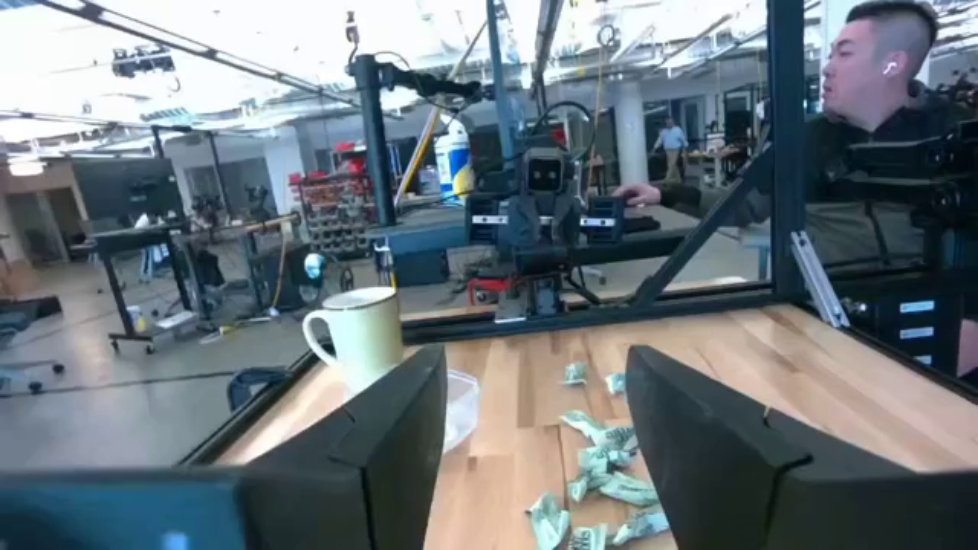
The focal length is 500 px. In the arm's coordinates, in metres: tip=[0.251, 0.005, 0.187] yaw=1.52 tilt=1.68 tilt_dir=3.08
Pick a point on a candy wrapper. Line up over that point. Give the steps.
Candy wrapper: at (547, 518)
Where the gripper would land: below the image
Gap right in the image ≈ 0.000 m
Gap up in the image ≈ 0.158 m
Image right, in the arm's axes = (cos(yaw), sin(yaw)) = (cos(1.52), sin(1.52)) = (0.051, 0.999)
Image up, in the arm's axes = (-sin(yaw), cos(yaw)) = (-0.999, 0.051)
Move = gap right × image right + gap up × image up = 0.000 × (0.051, 0.999) + 0.158 × (-0.999, 0.051) = (-0.158, 0.008) m
Target = tip + move = (0.251, 0.005) + (-0.158, 0.008) = (0.093, 0.013) m
Distance to move = √((-0.158)² + 0.008²) = 0.158 m
Lined up before the move (within 0.02 m)? 0.158 ≥ 0.02, so no
